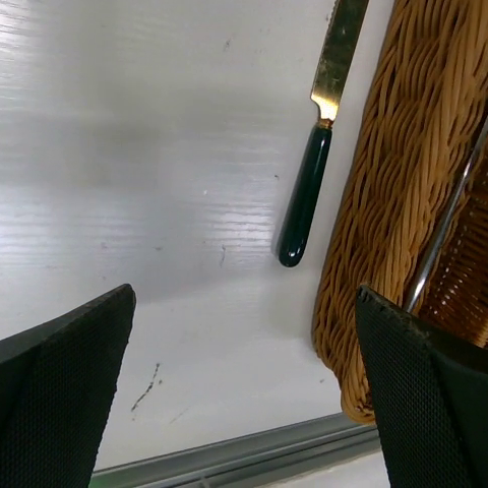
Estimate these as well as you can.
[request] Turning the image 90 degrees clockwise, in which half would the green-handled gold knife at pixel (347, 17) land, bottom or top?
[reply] Bottom.
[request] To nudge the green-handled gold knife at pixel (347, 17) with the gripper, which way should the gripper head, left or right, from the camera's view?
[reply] Right.
